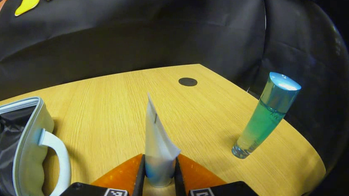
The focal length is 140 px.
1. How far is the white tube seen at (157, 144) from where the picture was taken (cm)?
10.4 cm
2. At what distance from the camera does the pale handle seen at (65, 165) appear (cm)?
8.8 cm
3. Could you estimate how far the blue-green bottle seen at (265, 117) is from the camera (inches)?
4.4 in
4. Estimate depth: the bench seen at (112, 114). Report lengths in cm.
22.8 cm
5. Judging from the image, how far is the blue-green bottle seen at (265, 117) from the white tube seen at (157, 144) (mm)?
111 mm
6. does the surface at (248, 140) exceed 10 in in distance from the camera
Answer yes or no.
no
